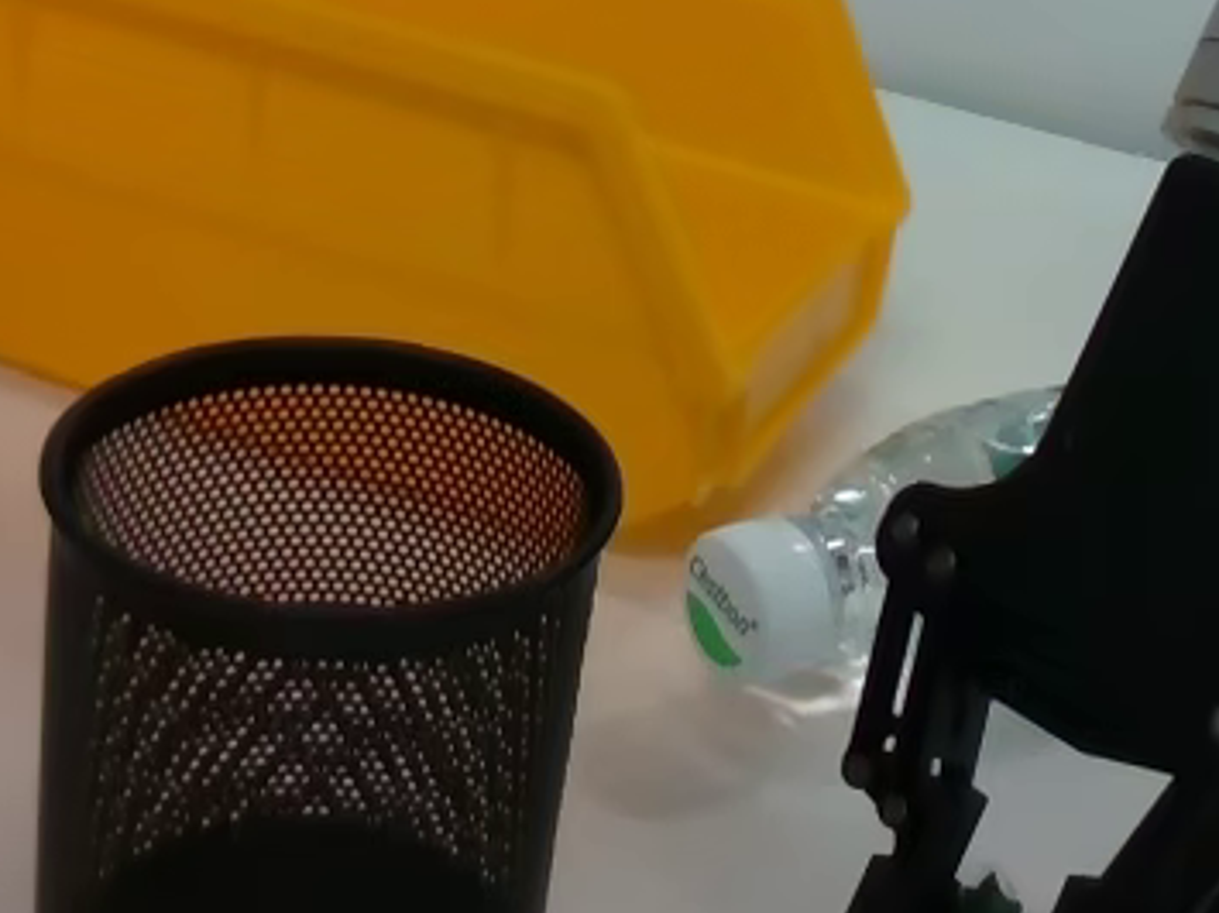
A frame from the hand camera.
When the bottle cap @ (760, 585) is moved to the yellow bin @ (269, 80), does it go right or left in the photo?
Left
The bottle cap @ (760, 585) is fixed in place; which horizontal direction should the pen holder @ (331, 544) be shifted to reach it?
Right
Vertically in the image, from the yellow bin @ (269, 80) to the bottle cap @ (760, 585): up or down?
Down
Image-space vertical direction needed to move the yellow bin @ (269, 80) onto the pen holder @ (331, 544): up or down?
Down
Is the bottle cap @ (760, 585) too big across to fit between gripper fingers set to 73 millimeters? (yes/no)
No
